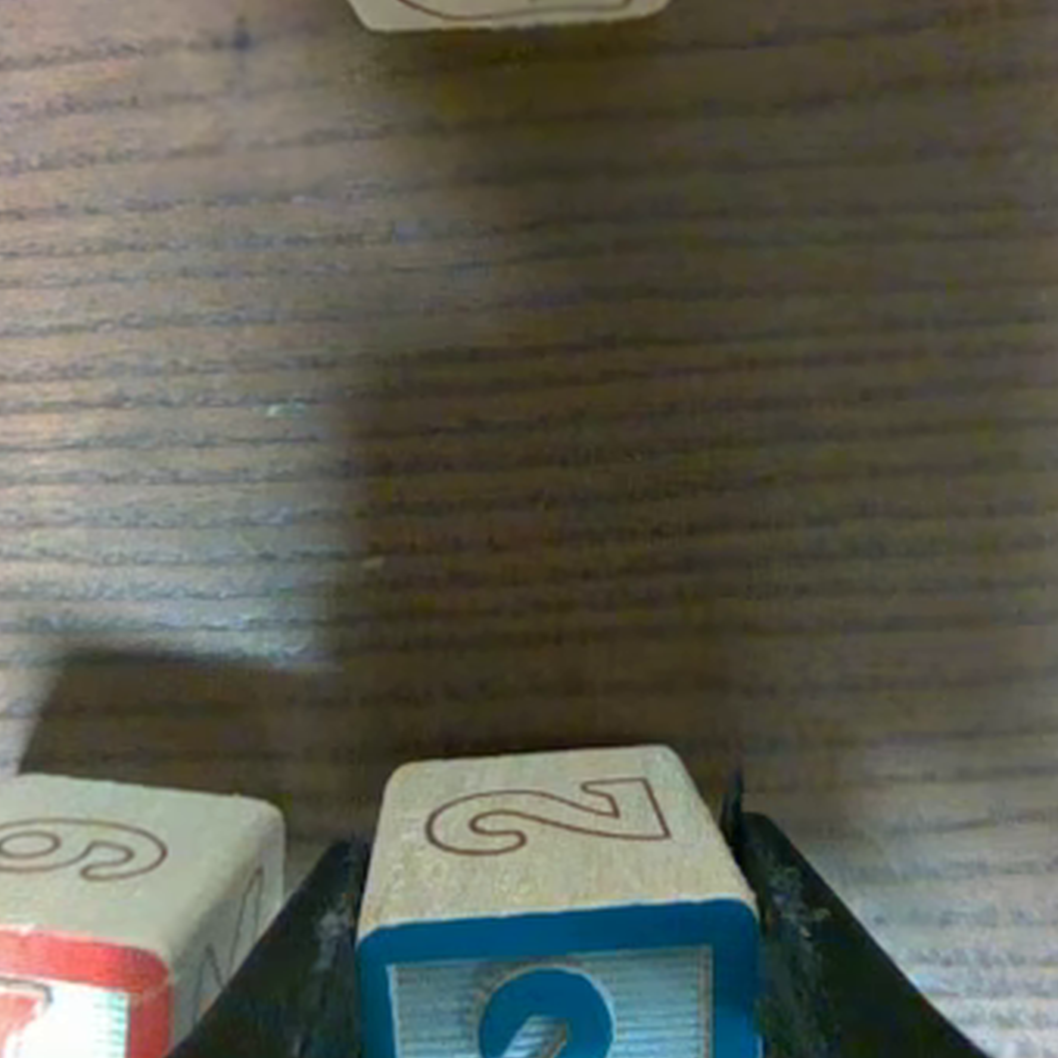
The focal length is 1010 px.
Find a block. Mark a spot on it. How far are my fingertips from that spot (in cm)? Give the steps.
Where the fingertips would meet: pixel (529, 923), depth ≈ 9.5 cm
Block: pixel (558, 978), depth ≈ 7.4 cm
Forward = object depth - fingertip depth = 7.4 - 9.5 = -2.1 cm
Right of the fingertips ≈ 0.2 cm
Down from the fingertips ≈ -0.4 cm
Distance = sqrt(forward^2 + right^2 + down^2) = sqrt((-2.1)^2 + 0.2^2 + (-0.4)^2) = 2.1 cm
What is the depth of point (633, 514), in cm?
10.1
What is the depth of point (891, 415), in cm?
9.8
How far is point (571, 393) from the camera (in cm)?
10.0
